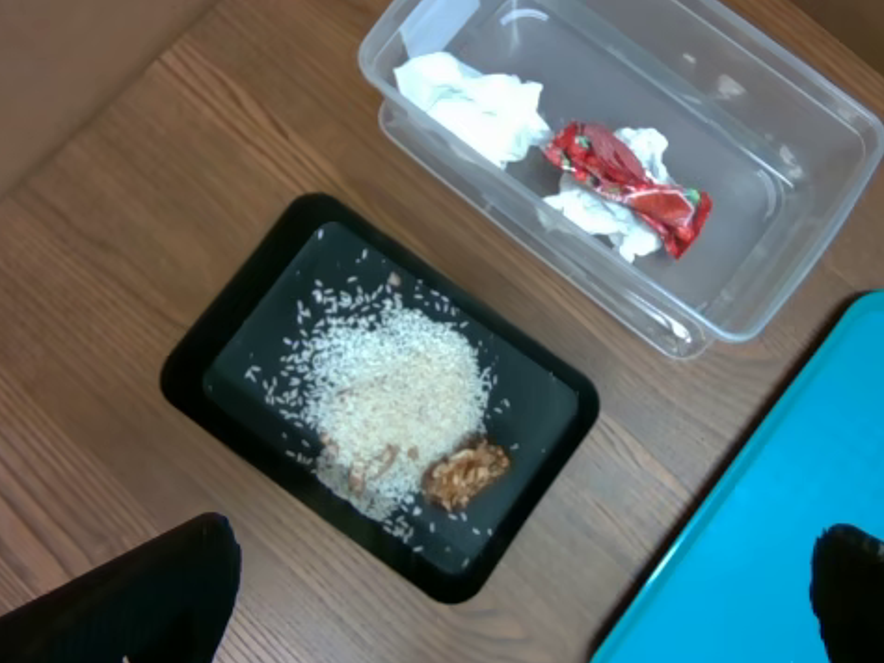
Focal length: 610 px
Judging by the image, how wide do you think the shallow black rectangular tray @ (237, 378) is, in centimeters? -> 19.7cm.
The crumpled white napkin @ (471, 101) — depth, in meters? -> 0.454m.
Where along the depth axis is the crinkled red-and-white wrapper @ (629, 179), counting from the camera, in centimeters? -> 43.7cm.
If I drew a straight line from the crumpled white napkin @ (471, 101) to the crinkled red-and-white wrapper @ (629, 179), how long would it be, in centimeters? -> 13.3cm.
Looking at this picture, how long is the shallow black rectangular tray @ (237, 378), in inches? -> 11.0in.
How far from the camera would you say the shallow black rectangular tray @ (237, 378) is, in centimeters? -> 45.6cm.
